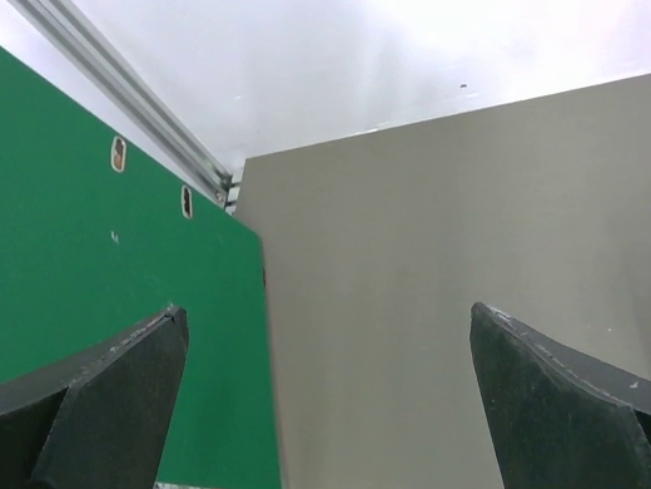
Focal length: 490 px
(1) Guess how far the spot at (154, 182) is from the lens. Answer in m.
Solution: Approx. 0.436 m.
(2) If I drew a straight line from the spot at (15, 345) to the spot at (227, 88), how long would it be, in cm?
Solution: Approx. 36.6 cm.
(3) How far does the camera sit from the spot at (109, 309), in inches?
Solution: Approx. 13.3 in.
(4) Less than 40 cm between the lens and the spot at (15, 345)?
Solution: Yes.
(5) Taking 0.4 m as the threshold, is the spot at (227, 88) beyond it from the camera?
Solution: Yes.
